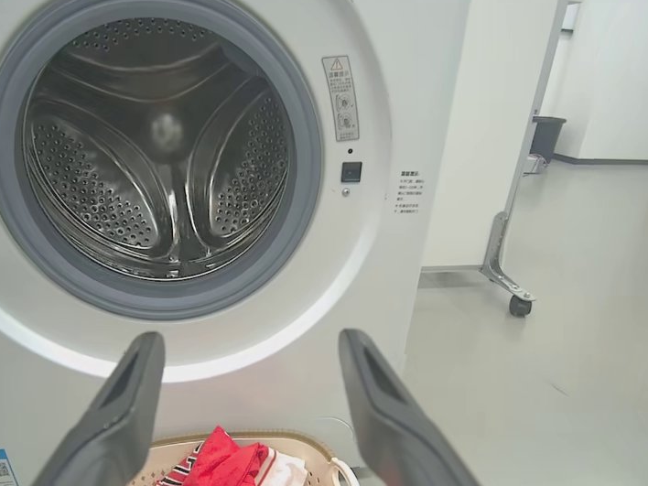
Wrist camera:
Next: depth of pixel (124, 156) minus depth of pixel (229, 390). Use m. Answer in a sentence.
Relative to the camera, pixel (124, 156) is deeper than pixel (229, 390) by 0.174 m.
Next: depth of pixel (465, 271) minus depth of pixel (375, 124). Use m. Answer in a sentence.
Relative to the camera, pixel (465, 271) is deeper than pixel (375, 124) by 0.965 m.
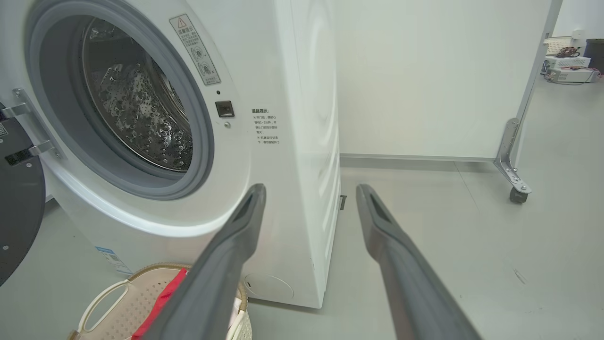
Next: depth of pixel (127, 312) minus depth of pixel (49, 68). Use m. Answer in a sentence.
Relative to the camera, pixel (127, 312) is deeper than pixel (49, 68) by 0.107 m.
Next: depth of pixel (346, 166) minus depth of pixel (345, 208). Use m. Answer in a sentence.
Relative to the camera, pixel (346, 166) is deeper than pixel (345, 208) by 0.232 m.
